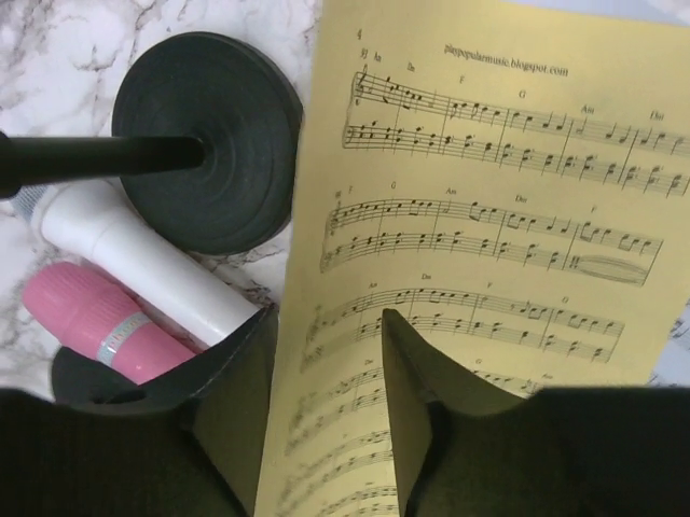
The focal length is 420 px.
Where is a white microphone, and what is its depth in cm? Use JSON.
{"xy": [84, 218], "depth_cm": 22.6}
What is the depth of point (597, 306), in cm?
19.5
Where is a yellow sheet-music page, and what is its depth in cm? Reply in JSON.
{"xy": [494, 172], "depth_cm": 18.6}
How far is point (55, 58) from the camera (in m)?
0.249
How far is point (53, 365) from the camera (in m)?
0.307
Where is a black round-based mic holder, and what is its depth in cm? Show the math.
Position in the image: (205, 86)
Edge pixels: (191, 250), (216, 35)
Size in the image = √((216 − 191)² + (250 − 35)²) = 216 px
Physical size ≈ 11.0 cm
Distance from the camera = focal length × physical size / size in the image = 420 × 11.0 / 216 = 21.4 cm
